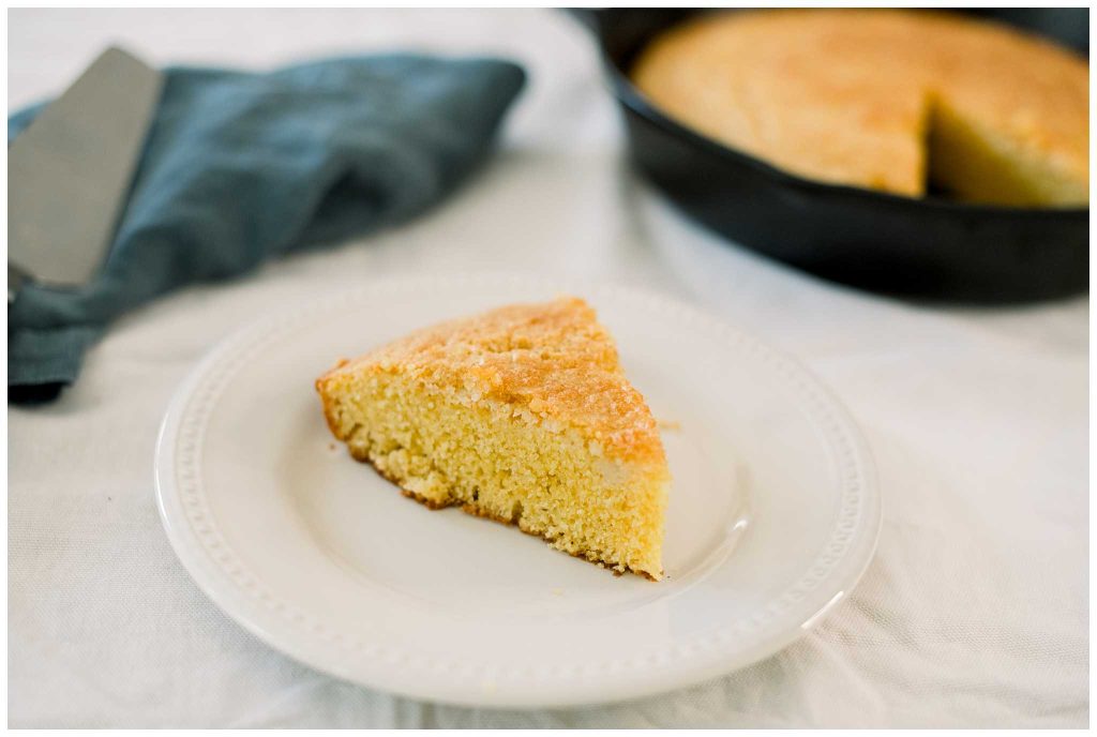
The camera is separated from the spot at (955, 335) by 23.9 in.
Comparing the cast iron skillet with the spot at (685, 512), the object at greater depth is the cast iron skillet.
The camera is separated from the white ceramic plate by 18.3 in.
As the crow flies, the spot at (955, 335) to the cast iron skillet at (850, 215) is 2.6 in.
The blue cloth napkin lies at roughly 24.4 in from the camera.
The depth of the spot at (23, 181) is 22.0 in.
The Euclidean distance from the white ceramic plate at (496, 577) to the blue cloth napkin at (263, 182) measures 9.1 in.
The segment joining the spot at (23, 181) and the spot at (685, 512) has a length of 10.7 in.
